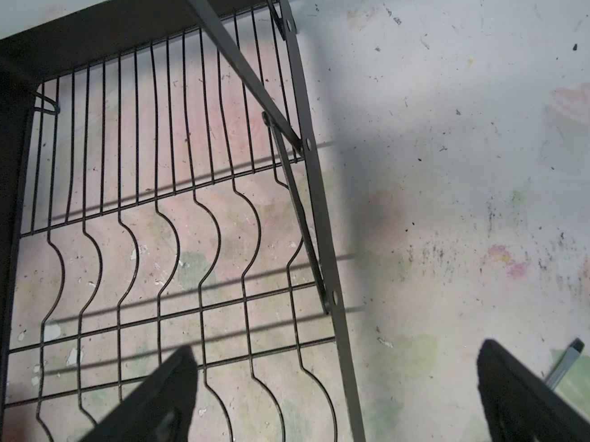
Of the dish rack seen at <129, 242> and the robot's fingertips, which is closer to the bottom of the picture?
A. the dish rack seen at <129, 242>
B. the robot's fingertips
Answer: B
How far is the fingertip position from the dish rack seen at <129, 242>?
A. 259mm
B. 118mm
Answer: A
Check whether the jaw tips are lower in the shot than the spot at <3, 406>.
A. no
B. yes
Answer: A
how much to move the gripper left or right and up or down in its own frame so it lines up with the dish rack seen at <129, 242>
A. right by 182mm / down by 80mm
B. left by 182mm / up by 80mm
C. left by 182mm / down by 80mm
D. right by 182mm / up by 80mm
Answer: C
